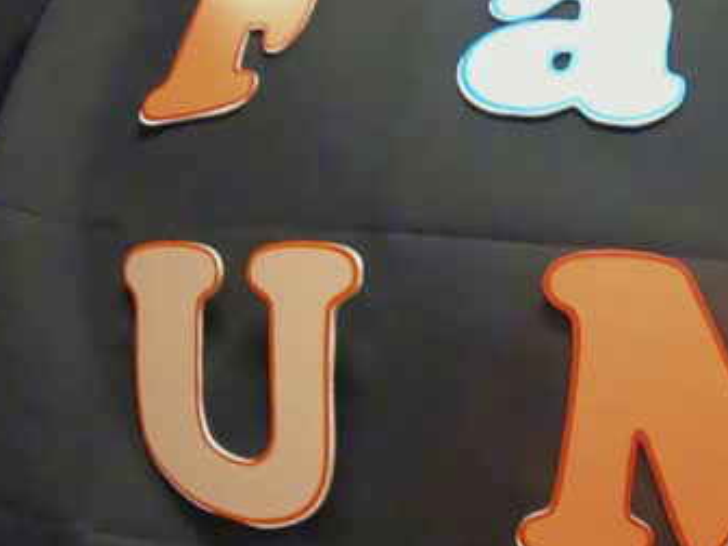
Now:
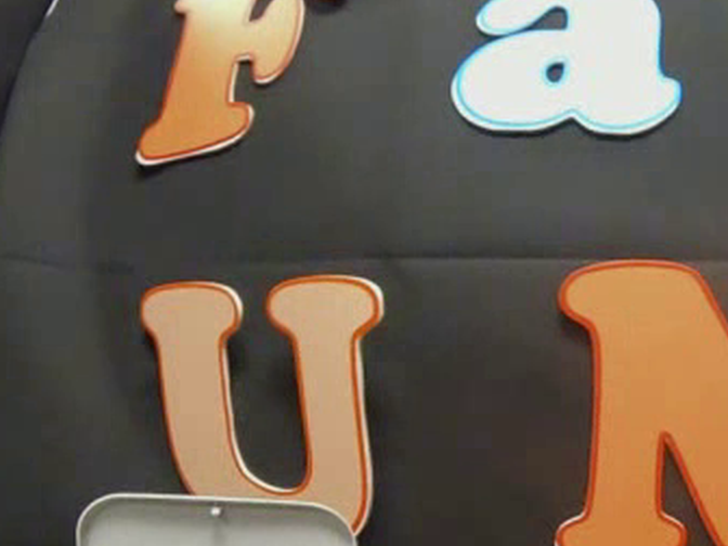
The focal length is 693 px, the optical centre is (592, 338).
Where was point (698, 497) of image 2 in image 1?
[670, 500]
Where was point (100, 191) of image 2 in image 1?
[100, 147]
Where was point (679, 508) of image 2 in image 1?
[648, 510]
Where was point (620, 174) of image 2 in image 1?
[619, 166]
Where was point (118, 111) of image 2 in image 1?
[127, 71]
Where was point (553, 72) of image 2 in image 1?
[559, 61]
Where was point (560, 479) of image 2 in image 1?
[527, 471]
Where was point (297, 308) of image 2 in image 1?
[277, 273]
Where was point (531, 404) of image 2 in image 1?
[505, 391]
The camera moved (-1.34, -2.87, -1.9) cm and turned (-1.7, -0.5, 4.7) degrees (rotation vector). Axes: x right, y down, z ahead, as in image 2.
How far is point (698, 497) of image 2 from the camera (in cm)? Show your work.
Same point in image 1: (670, 500)
Lens distortion: too large to triangulate
Depth by eye ≈ 65.6 cm
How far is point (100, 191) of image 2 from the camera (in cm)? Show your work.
Same point in image 1: (100, 147)
Lens distortion: too large to triangulate
Depth by eye ≈ 74.9 cm
